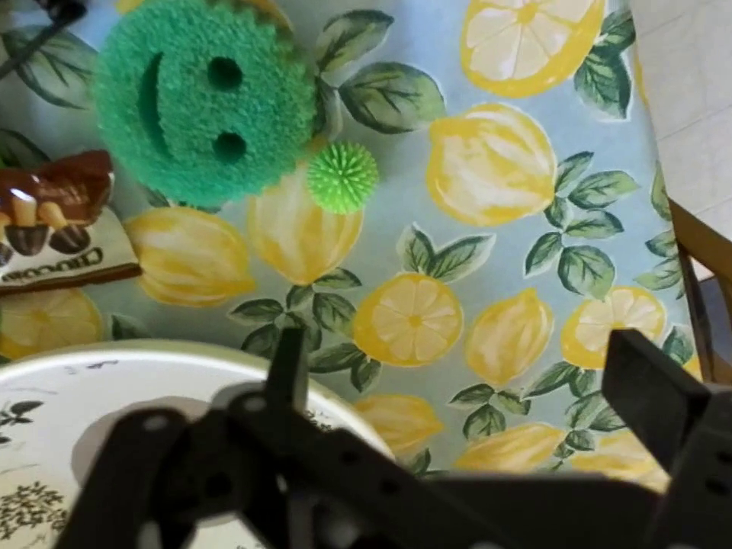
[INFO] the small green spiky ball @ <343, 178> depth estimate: 28.4 cm
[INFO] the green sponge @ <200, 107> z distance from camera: 25.0 cm
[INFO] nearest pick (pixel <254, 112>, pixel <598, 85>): Pixel <254, 112>
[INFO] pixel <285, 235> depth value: 33.4 cm
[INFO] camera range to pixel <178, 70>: 24.0 cm
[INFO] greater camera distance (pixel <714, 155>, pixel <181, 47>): Pixel <714, 155>
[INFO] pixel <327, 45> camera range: 27.6 cm
